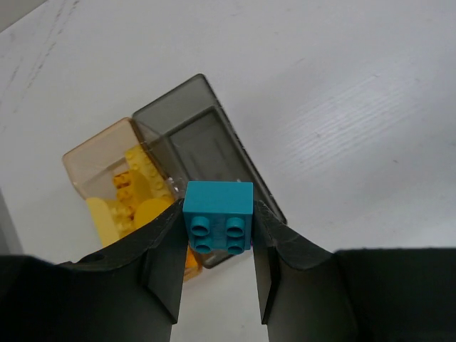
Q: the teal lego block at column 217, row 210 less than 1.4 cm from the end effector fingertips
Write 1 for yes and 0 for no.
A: 0
